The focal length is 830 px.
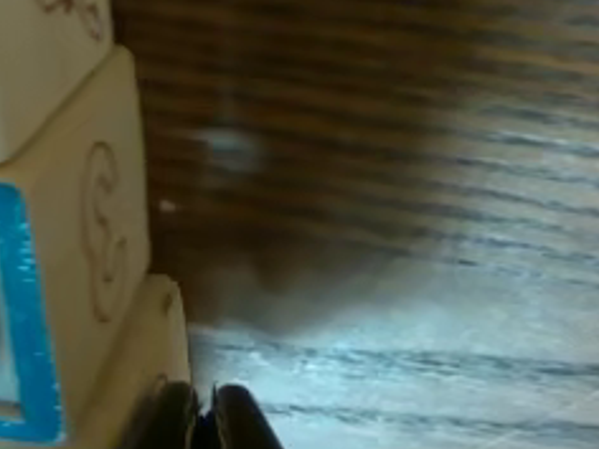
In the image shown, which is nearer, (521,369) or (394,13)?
(394,13)

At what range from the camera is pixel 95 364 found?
84 mm

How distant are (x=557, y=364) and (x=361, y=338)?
2.3cm

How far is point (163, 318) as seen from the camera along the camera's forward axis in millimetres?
100

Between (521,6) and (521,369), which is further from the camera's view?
(521,369)

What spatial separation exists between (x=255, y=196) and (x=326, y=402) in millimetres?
32

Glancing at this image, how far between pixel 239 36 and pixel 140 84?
13 millimetres

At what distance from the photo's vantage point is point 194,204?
0.099 m

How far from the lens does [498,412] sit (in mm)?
111

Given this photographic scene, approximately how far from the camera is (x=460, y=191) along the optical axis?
0.094m

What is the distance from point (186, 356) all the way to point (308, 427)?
2.0 cm

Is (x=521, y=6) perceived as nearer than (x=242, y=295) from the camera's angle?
Yes

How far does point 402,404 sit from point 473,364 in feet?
0.037

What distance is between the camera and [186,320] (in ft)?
0.358

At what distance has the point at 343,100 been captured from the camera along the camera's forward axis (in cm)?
9.0

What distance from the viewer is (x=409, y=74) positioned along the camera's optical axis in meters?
0.087

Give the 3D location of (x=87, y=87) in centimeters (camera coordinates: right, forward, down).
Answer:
(-2.1, 7.8, -1.3)

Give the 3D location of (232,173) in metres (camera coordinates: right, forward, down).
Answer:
(-0.008, 0.096, -0.006)

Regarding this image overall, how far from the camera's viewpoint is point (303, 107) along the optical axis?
0.091 meters

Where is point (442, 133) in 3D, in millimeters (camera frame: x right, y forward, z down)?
(15, 90, -10)

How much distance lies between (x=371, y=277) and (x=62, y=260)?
0.041 meters
